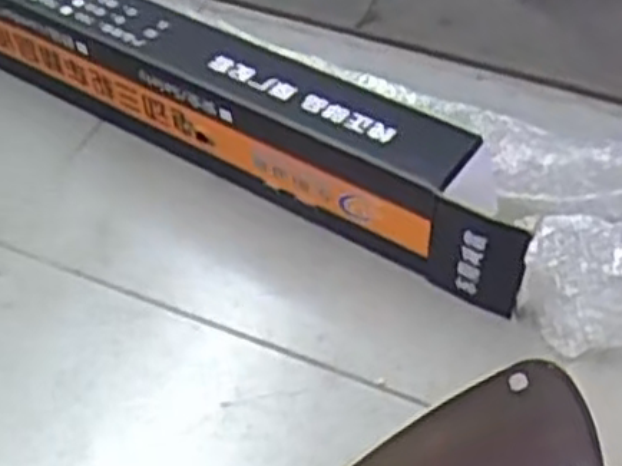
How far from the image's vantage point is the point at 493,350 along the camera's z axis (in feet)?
2.26

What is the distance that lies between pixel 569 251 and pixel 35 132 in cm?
46.8

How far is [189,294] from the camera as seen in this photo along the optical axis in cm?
71.8

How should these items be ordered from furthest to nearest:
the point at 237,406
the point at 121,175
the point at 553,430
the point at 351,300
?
the point at 121,175
the point at 351,300
the point at 237,406
the point at 553,430

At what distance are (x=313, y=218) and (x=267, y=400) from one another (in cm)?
17.4

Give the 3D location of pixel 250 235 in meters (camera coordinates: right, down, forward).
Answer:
(-0.048, 0.002, 0.764)

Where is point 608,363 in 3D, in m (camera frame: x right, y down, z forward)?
(0.203, 0.089, 0.686)

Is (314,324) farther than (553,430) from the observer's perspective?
Yes

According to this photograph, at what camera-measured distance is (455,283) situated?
0.71 metres

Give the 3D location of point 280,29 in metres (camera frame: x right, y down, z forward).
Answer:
(-0.033, -0.213, 1.014)

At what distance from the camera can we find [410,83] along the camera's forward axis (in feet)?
2.98

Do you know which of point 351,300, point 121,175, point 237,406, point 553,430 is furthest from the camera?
point 121,175

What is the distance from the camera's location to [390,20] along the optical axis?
98.6 centimetres

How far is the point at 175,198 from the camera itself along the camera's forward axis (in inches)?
30.99

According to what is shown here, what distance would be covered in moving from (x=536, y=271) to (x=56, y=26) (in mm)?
445

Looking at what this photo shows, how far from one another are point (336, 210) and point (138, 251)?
0.510 feet

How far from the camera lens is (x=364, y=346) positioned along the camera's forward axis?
689 mm

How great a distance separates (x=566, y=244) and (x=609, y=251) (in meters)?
0.03

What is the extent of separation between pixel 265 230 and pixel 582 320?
24.6 cm

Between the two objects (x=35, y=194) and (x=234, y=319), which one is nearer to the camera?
(x=234, y=319)

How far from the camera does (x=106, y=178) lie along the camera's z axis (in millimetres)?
800

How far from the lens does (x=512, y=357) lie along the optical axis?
69.8 cm
